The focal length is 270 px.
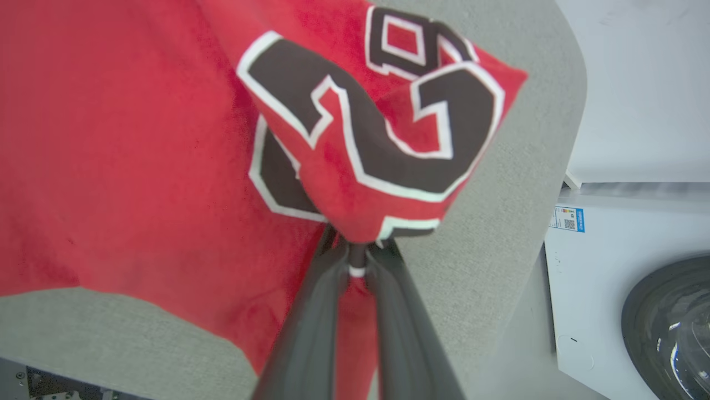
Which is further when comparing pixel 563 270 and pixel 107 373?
pixel 563 270

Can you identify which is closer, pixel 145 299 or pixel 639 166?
pixel 145 299

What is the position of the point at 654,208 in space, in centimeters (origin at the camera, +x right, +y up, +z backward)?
(66.3, -2.1, -56.1)

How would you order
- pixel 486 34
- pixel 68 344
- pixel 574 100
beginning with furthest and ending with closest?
pixel 574 100 > pixel 486 34 > pixel 68 344

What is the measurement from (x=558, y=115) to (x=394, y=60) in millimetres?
287

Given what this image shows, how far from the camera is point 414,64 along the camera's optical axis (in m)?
0.090

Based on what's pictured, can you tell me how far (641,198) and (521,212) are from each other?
0.625 metres

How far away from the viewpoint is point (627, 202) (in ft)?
2.033

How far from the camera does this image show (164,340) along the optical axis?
0.153 metres

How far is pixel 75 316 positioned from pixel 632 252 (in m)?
0.920

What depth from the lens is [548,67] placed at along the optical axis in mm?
273

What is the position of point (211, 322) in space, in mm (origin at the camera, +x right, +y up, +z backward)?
(-85, -74, -160)

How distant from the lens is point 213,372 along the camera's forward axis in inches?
6.52

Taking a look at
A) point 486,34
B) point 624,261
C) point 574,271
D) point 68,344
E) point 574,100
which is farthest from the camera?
point 574,271

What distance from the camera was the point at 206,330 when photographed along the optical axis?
0.162m

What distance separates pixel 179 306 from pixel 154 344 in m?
0.026

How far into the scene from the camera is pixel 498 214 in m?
0.251

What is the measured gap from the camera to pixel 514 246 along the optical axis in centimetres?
24.5

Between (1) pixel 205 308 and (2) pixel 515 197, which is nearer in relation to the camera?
(1) pixel 205 308

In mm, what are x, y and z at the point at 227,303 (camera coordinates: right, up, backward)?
(-72, -60, -154)

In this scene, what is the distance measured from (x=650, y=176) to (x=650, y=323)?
0.341 meters

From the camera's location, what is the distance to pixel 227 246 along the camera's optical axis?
14.5 centimetres

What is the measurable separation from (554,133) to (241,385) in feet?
1.190
